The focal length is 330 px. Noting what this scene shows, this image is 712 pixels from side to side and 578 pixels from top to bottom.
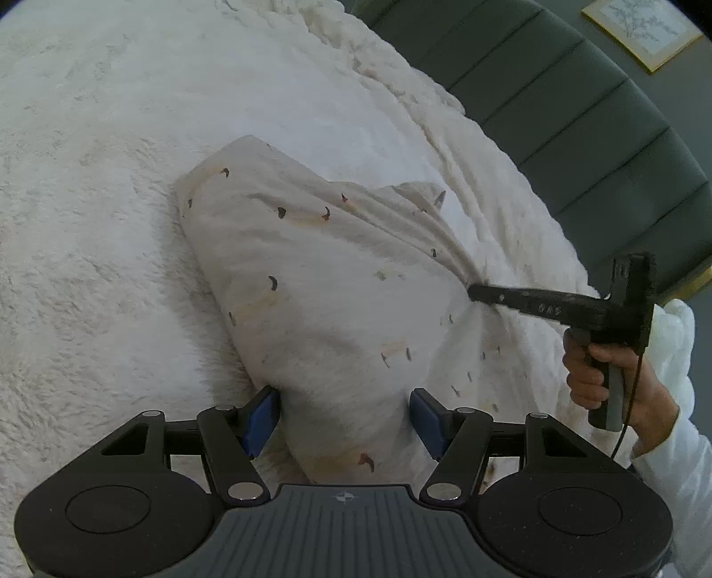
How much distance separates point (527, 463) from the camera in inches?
2.54

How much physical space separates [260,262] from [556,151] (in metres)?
1.052

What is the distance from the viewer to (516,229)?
1.985 ft

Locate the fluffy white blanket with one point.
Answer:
(89,222)

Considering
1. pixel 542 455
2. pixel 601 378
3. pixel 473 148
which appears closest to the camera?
pixel 542 455

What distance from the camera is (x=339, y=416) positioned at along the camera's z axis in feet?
0.434

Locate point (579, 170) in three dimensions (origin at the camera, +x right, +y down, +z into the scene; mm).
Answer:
(710, -416, 761)

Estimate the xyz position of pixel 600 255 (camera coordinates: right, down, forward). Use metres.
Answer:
(0.773, -0.156, 0.778)

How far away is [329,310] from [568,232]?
39.34 inches

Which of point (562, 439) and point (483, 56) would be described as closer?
point (562, 439)

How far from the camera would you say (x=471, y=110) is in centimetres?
93.4

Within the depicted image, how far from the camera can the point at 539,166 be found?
33.31 inches

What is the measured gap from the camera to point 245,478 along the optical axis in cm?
6.5

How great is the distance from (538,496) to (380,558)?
36 millimetres

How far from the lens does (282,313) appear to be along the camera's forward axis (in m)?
0.145

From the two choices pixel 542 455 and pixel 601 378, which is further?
pixel 601 378

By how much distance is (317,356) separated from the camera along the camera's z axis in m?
0.141

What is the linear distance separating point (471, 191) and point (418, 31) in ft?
3.031
